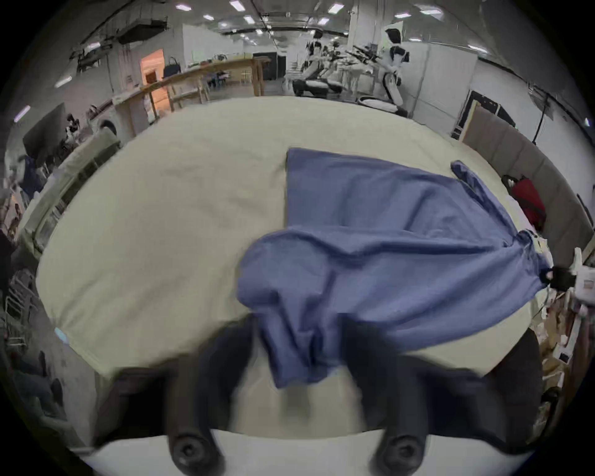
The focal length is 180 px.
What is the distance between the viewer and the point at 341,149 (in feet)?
1.13

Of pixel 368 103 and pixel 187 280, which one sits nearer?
pixel 187 280

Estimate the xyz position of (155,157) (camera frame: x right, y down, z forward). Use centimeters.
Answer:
(-38.1, -21.8, 33.7)

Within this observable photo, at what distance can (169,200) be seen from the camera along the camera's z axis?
0.23 metres

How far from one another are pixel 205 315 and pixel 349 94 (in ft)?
15.75

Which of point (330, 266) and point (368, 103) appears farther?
point (368, 103)

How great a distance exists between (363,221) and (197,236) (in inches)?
8.07

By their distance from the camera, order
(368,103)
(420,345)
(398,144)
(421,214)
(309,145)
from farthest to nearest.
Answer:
(368,103), (398,144), (309,145), (421,214), (420,345)

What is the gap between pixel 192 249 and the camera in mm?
180

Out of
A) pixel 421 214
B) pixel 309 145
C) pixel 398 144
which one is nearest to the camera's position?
pixel 421 214

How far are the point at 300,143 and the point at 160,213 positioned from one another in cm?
30.8

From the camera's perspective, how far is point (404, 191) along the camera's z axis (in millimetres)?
252

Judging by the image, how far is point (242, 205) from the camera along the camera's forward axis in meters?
0.22

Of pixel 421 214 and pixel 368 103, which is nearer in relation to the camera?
pixel 421 214

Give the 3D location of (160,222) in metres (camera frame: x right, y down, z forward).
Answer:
(-0.198, -0.024, 0.203)

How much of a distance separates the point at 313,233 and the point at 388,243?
87 mm

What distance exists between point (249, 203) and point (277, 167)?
0.318ft

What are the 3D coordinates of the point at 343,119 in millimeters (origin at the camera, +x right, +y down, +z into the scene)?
(157, -413, 509)

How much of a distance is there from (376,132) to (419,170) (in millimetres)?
254

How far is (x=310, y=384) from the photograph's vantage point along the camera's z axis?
11.4cm

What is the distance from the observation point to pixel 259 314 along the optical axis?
0.14 metres

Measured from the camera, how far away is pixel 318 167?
277mm

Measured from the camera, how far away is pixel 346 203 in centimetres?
22.9
